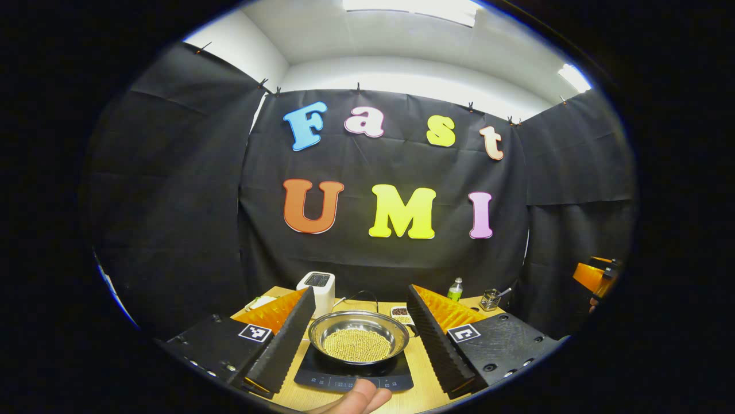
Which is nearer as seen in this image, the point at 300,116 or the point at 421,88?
the point at 300,116

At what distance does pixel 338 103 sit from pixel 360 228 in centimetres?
84.6

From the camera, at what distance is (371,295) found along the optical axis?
2.788 feet

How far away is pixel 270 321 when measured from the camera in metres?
0.08

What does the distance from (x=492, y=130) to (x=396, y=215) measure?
1.01 m

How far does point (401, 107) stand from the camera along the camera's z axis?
3.135 ft

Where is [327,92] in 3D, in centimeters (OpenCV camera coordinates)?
(-24.1, -84.6, 93.4)

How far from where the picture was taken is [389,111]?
3.111 feet

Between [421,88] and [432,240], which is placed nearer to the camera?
[432,240]

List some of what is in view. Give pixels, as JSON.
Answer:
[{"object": "wire utensil cup", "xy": [490, 299]}, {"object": "white toaster", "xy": [317, 288]}]

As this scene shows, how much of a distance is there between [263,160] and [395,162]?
0.70m

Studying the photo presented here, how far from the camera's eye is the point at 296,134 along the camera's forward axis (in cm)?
88.8

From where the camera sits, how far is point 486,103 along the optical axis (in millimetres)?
1028

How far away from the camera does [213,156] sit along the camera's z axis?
0.58 m

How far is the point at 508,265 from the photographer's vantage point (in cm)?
85.0

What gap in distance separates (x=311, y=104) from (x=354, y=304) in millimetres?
1245

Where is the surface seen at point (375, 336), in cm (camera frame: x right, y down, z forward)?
(3.2, 44.1, 44.1)
